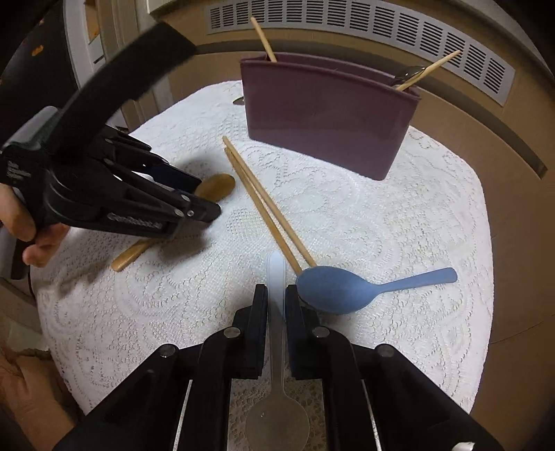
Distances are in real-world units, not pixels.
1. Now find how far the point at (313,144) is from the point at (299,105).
45 millimeters
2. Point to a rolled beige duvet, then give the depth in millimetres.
I can't tell, because I don't see any rolled beige duvet.
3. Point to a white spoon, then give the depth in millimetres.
(276,277), 150 millimeters
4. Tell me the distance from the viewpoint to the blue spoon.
135 millimeters
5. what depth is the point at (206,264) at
156 millimeters
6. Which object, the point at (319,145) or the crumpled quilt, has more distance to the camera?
The camera can't see the crumpled quilt from here.
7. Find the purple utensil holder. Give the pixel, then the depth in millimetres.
(330,111), 172 millimeters
